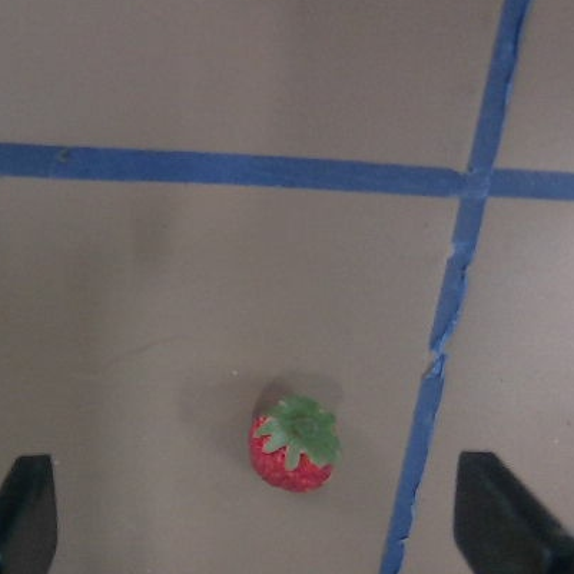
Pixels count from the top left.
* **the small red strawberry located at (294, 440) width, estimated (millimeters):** 29
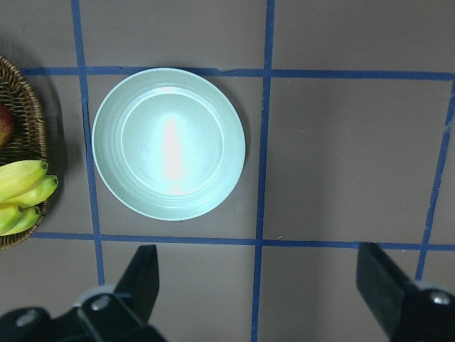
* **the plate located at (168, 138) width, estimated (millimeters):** 196
